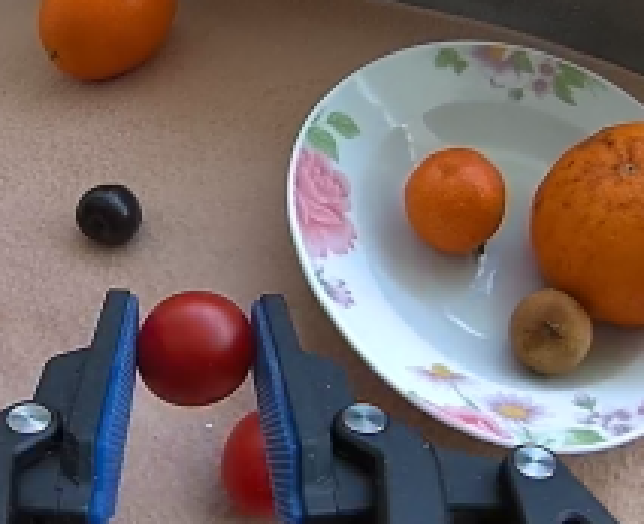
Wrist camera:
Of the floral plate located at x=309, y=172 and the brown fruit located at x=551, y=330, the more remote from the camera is the floral plate.
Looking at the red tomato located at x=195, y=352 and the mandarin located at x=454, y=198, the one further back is the mandarin.
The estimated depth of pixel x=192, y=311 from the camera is 11.3 centimetres.
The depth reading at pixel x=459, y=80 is 24.0 centimetres.
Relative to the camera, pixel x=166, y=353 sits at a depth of 11.0 centimetres.
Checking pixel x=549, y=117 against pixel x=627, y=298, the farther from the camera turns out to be pixel x=549, y=117.
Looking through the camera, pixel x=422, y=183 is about 19.8 centimetres away.
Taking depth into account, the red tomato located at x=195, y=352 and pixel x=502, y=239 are 14.4 centimetres apart.
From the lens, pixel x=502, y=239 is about 21.6 centimetres away.
